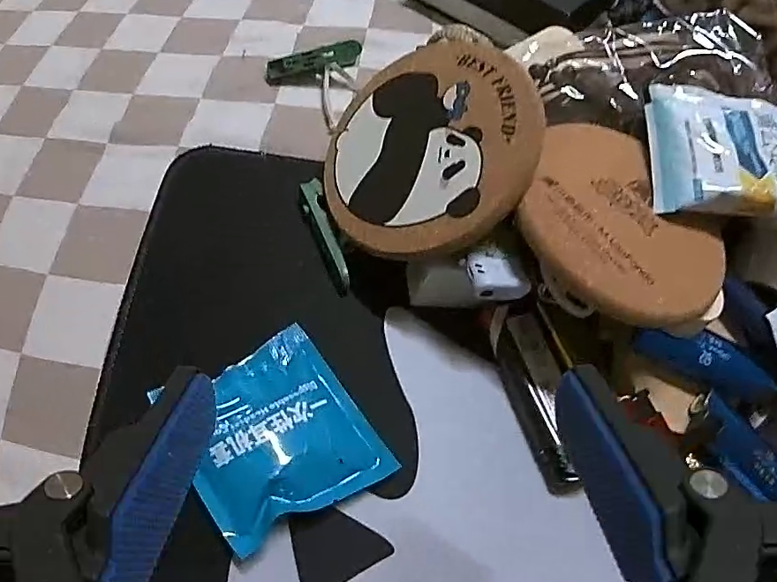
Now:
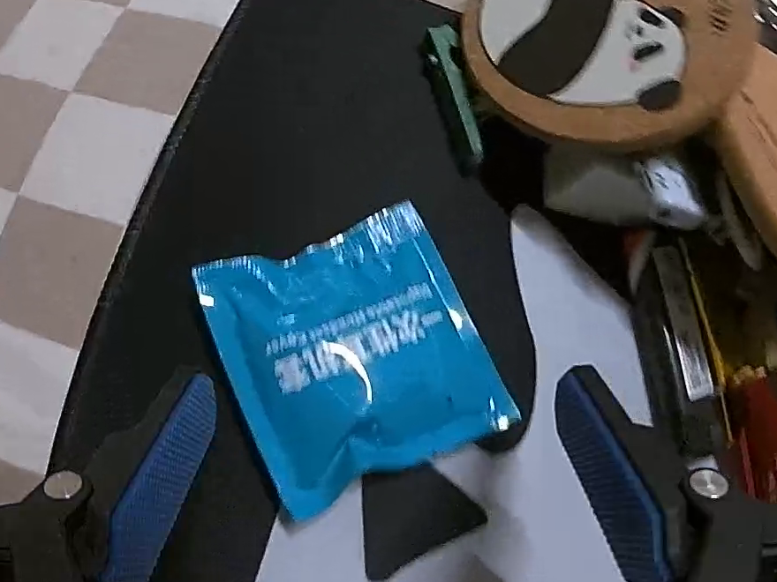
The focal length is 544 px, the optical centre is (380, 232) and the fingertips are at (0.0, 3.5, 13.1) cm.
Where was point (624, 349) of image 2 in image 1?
[495, 402]
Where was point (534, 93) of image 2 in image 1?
[375, 223]
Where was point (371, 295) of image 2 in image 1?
[273, 394]
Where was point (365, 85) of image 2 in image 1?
[259, 240]
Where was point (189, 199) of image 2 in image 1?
[143, 344]
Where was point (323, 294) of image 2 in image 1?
[239, 399]
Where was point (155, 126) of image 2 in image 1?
[112, 294]
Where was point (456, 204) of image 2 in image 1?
[334, 318]
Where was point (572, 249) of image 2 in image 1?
[438, 332]
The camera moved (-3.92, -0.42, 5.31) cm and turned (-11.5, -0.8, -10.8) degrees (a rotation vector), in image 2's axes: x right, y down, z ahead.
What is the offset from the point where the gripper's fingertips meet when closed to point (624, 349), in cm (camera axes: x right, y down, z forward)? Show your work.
Same point in image 1: (495, 402)
Lens distortion: too large to triangulate
Depth ≈ 15.8 cm
Right of the camera ≈ 7.8 cm
Down from the camera ≈ 3.7 cm
Offset = (right, down, depth) − fingertips = (7.8, 3.7, 15.8) − (0.0, 3.5, 13.1) = (7.8, 0.2, 2.7) cm
Between the fingers? no
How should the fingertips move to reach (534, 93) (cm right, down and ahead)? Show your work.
Same point in image 1: (375, 223)
Lens distortion: small
Without the rotation = (375, 223) rotated by (11.5, 0.8, 10.8) degrees = (395, 112)
Parallax in x = 395 − 534 = -139 px
Pixels from centre = 395 − 380 = 15 px
Depth = (focal length × move right − pixels from centre × move ahead) ÷ parallax = (544 × (-3.92) − 15 × 5.31) ÷ (-139) = (-2132.48 − 79.65) ÷ (-139) = -2212.13 ÷ (-139) = 15.9 cm
Right of the camera ≈ 4.7 cm
Down from the camera ≈ -4.3 cm
Offset = (right, down, depth) − fingertips = (4.7, -4.3, 15.9) − (0.0, 3.5, 13.1) = (4.7, -7.8, 2.8) cm
Between the fingers? no
